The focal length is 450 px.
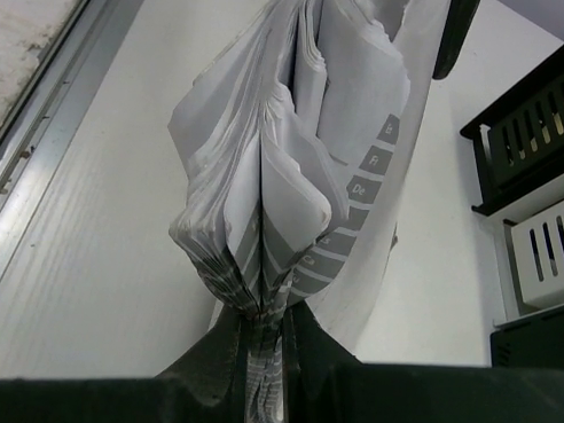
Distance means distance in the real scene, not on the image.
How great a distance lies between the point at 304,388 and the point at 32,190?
0.838 ft

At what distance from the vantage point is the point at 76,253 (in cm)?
26.2

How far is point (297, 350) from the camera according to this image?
0.306 ft

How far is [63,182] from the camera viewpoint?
28.0cm

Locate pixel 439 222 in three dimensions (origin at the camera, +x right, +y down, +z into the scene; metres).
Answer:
(0.145, 0.011, 0.418)

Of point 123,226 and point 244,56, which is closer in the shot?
point 244,56

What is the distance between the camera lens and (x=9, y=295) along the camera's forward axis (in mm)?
238

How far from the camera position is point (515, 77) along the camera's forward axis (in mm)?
627

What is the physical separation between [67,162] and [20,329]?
110 millimetres

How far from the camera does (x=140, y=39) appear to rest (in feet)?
1.20

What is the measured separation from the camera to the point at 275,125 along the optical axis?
0.334 ft

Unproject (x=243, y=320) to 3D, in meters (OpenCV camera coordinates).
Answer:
(-0.010, 0.029, 0.117)

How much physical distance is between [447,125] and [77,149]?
37.9cm

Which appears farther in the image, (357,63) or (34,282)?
(34,282)

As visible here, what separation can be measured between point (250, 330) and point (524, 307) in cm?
34.8

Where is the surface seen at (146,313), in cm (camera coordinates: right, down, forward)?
(-8.1, 6.1, 26.3)

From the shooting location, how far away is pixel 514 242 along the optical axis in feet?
1.34

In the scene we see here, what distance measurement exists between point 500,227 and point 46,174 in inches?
15.48

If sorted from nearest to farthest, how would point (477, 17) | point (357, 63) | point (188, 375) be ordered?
point (188, 375)
point (357, 63)
point (477, 17)

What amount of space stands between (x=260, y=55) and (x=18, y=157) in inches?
9.06

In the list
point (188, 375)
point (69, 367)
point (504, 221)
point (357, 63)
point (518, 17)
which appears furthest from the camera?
point (518, 17)

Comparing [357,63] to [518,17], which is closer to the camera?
[357,63]

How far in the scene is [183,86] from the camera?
362mm
